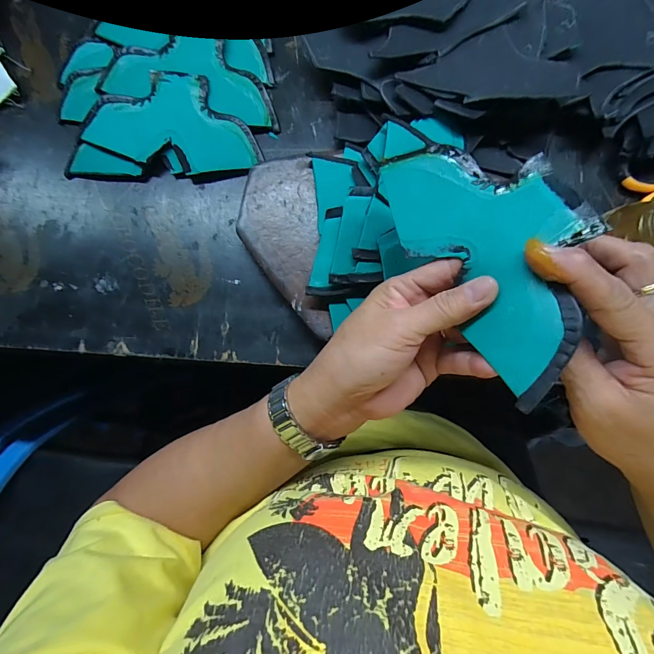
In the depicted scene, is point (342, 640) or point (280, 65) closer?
point (342, 640)

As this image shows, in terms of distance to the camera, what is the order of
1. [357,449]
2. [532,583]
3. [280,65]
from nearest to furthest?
[532,583]
[357,449]
[280,65]

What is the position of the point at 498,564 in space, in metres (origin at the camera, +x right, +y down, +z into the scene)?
(0.087, 0.121, 0.184)

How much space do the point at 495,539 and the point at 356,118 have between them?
1.148 ft

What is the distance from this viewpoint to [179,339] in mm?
331

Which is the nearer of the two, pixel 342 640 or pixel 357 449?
pixel 342 640

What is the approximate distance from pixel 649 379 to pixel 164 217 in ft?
1.250

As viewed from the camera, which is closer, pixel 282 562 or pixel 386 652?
pixel 386 652

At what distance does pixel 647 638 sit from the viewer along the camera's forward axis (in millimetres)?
156

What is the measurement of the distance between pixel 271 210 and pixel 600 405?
278 mm

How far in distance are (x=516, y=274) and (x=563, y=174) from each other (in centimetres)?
22.6

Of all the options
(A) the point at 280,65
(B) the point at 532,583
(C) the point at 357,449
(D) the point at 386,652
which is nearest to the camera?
(D) the point at 386,652

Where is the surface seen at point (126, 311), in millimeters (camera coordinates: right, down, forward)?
(-185, -15, 335)

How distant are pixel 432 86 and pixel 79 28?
0.355 m

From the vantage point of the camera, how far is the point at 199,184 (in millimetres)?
351

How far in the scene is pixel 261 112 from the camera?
34.5 centimetres

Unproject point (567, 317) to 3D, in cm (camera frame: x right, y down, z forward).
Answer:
(11.9, -0.5, 18.0)

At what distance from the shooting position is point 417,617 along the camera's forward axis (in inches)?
6.17

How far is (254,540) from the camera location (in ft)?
0.640

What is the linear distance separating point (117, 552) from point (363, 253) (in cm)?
25.8

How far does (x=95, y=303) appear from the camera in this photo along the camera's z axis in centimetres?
33.7

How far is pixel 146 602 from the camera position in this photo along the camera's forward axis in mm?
191

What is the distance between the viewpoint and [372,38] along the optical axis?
333 millimetres
